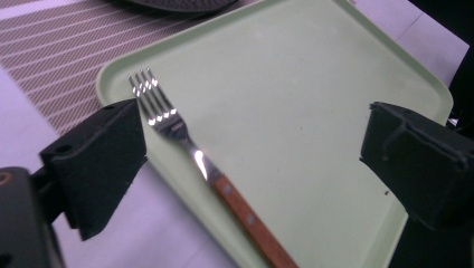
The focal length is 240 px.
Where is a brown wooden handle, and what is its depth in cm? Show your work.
Pixel: (275, 254)
Endpoints: (246, 230), (260, 219)
Size in pixels = sqrt((260 - 246)^2 + (230 - 219)^2) = 18 px
Physical size ≈ 1.3 cm
Depth = focal length * physical size / size in pixels = 240 * 1.3 / 18 = 17.3 cm
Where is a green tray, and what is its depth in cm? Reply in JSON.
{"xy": [274, 75], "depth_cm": 26.0}
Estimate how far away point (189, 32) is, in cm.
23.6
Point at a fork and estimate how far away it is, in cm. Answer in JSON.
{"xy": [164, 120], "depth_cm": 19.4}
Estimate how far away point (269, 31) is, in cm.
29.2
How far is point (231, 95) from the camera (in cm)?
22.9
